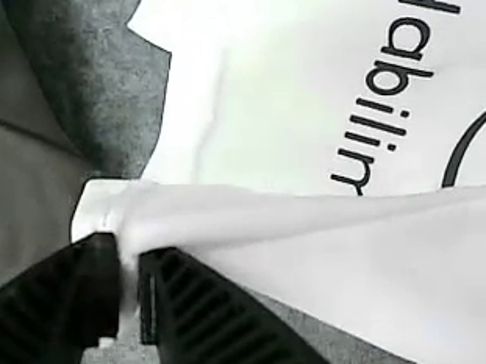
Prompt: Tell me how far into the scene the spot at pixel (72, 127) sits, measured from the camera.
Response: roughly 252 millimetres

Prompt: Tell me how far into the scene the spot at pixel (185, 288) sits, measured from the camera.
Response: roughly 120 millimetres

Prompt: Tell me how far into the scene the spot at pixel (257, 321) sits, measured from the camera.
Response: roughly 109 millimetres

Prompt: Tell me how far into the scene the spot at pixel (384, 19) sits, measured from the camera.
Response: roughly 247 millimetres

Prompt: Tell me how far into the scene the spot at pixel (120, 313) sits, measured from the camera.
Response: roughly 132 millimetres

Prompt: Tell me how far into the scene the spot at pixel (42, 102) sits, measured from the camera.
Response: roughly 220 millimetres

